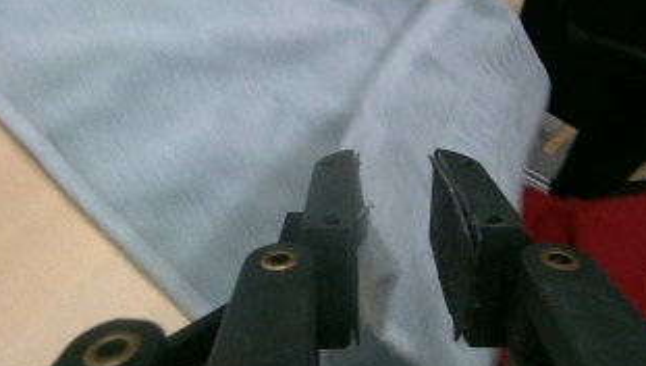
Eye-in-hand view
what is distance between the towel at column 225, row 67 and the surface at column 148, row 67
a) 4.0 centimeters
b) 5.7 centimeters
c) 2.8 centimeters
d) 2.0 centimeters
a)
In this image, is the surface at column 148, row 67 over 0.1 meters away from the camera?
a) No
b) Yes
b)
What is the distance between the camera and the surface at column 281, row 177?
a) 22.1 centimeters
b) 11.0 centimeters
a)
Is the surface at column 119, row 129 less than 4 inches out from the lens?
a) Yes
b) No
b)
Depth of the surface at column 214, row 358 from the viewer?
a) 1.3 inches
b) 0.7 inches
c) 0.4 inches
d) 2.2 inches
d)
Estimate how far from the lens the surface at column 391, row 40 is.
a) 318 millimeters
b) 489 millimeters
a)
